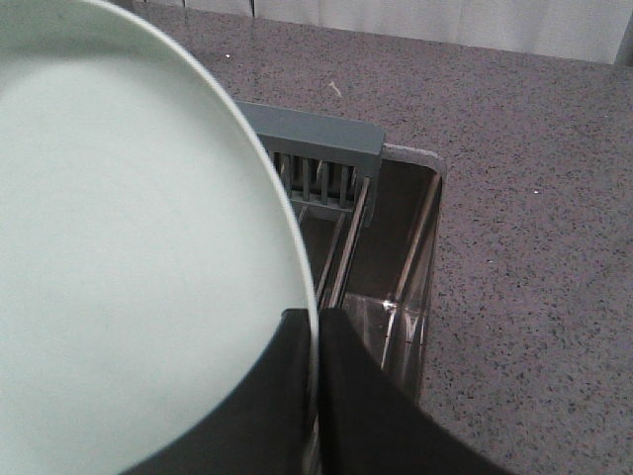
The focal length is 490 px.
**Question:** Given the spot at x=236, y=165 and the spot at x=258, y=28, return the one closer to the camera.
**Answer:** The spot at x=236, y=165

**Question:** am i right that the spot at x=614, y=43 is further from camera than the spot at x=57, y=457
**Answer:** Yes

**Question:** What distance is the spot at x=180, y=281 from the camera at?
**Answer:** 135 millimetres

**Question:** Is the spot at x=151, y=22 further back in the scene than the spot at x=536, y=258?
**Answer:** Yes

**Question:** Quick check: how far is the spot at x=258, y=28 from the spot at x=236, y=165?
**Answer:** 439 millimetres

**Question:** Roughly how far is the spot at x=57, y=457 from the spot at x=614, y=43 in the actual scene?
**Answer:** 569 millimetres

